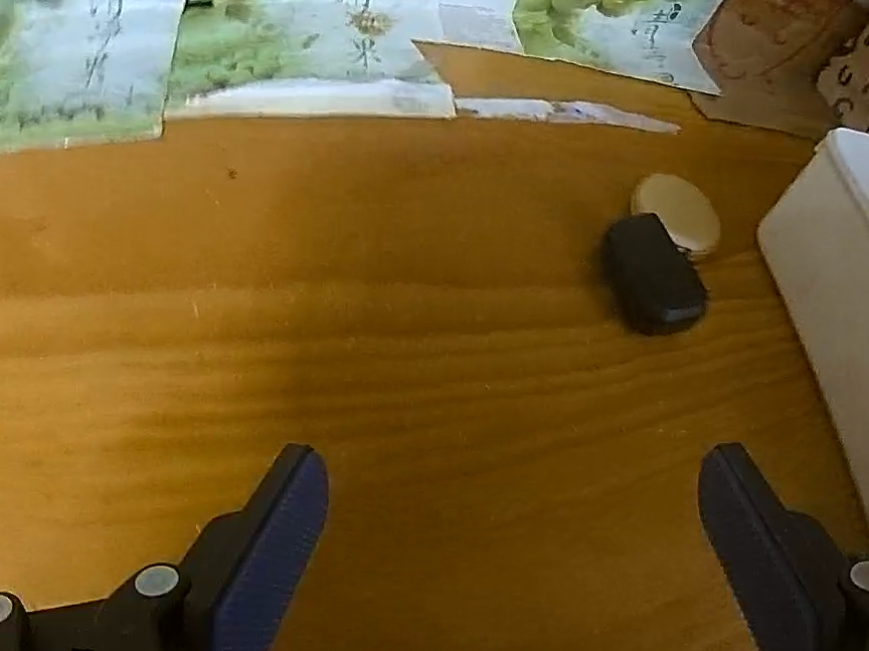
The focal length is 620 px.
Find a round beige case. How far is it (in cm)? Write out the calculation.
Position in the image: (675, 214)
Edges: (640, 181), (719, 240)
Apparent span = sqrt((719 - 640)^2 + (240 - 181)^2) = 99 px
Actual span ≈ 5.3 cm
Distance = focal length * actual span / apparent span = 620 * 5.3 / 99 = 33.2 cm
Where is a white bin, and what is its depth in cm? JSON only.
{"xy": [859, 274], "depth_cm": 27.5}
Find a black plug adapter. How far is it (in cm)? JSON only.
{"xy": [653, 274], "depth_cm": 27.6}
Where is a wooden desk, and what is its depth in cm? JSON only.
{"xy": [205, 345], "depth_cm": 21.2}
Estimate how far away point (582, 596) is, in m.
0.213
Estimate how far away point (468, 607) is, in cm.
19.8
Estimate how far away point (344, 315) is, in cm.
23.9
